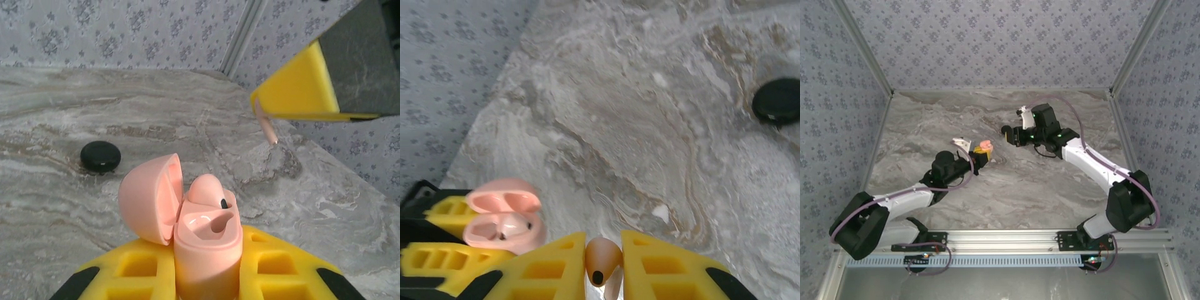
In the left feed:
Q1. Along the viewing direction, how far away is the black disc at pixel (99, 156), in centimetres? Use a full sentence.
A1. The black disc at pixel (99, 156) has a depth from the camera of 30.9 centimetres.

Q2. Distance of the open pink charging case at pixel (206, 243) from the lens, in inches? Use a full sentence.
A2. From where the picture was taken, the open pink charging case at pixel (206, 243) is about 2.5 inches away.

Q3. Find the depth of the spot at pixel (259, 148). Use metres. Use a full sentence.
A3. In this image, the depth of the spot at pixel (259, 148) is roughly 0.510 metres.

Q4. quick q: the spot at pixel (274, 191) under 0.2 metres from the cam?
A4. no

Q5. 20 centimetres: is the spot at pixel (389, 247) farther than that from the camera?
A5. yes

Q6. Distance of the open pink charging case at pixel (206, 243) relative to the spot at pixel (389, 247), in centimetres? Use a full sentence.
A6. The Euclidean distance from the spot at pixel (389, 247) to the open pink charging case at pixel (206, 243) measures 49.4 centimetres.

